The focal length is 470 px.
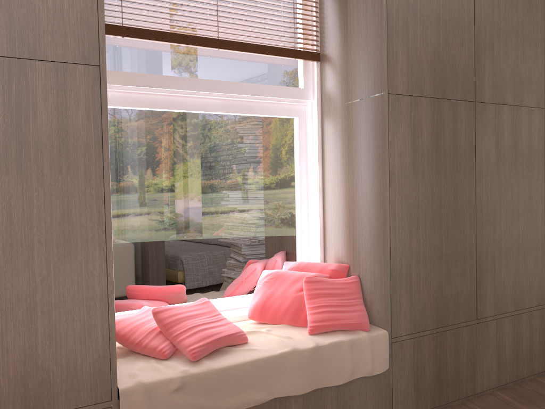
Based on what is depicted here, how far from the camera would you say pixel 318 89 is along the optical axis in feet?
9.90

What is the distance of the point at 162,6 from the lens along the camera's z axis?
251 cm

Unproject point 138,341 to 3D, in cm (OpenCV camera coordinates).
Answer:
(-63, 64, 222)

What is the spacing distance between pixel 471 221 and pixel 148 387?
2.03 m

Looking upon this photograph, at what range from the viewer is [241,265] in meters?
2.92

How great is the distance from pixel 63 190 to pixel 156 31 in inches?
44.7

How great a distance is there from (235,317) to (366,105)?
143 cm

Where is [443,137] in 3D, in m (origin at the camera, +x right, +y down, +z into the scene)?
(0.98, -0.38, 2.71)

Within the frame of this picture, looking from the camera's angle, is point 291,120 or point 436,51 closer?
point 436,51

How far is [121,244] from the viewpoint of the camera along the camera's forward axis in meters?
2.58

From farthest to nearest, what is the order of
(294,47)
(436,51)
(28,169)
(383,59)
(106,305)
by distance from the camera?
(294,47)
(436,51)
(383,59)
(106,305)
(28,169)

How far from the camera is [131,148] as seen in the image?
2.59 metres

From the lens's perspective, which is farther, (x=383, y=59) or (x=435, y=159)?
(x=435, y=159)

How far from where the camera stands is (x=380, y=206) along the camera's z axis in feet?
8.39

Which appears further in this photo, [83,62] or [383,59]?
[383,59]

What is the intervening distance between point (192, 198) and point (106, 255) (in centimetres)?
95

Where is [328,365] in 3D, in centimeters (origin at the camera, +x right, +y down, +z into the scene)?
(28, 80, 235)

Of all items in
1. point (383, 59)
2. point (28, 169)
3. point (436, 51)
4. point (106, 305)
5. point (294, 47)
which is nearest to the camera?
point (28, 169)

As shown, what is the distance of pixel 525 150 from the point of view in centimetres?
306

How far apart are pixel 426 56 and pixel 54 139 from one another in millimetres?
1972

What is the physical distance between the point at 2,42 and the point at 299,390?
1.92 meters

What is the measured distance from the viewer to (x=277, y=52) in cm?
284

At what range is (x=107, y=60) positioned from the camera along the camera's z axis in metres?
2.47
